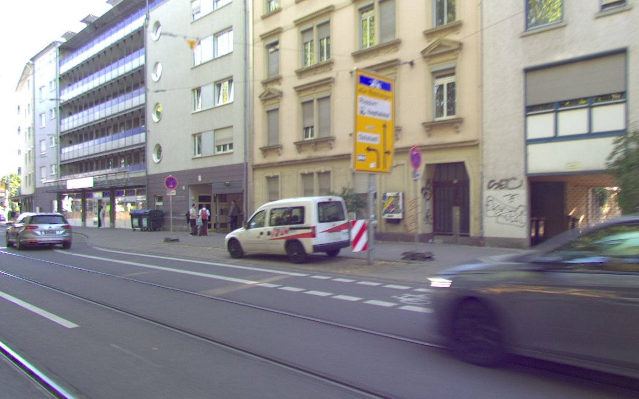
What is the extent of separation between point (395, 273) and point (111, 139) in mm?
34460

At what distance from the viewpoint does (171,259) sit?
1414cm

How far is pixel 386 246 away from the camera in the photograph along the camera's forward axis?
14.9 meters

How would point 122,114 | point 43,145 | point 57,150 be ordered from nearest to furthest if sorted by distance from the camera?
point 122,114 < point 57,150 < point 43,145

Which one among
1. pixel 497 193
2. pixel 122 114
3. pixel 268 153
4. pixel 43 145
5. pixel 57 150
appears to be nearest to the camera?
pixel 497 193

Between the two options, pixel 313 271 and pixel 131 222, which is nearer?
pixel 313 271

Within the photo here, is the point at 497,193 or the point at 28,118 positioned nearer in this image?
the point at 497,193

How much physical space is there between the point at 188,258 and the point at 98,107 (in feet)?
103

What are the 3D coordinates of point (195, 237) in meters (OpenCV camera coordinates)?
(-6.11, 1.85, 23.51)

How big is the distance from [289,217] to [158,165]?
886 inches

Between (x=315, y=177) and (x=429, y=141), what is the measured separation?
21.1 ft

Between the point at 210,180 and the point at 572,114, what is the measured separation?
20230mm

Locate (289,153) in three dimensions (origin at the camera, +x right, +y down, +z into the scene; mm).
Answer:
(-1441, -2211, 22792)

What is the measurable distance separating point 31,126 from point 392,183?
49797 mm

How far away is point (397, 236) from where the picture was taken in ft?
58.8

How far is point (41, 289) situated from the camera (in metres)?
9.02

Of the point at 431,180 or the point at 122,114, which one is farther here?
the point at 122,114

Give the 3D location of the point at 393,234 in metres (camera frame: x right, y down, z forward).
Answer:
(2.97, 1.38, 18.12)

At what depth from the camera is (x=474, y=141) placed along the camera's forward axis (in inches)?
618

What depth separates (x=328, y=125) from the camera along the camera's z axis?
21097 millimetres

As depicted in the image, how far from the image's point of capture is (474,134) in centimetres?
1574

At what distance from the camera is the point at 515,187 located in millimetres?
14603

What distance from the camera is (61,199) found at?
156 ft
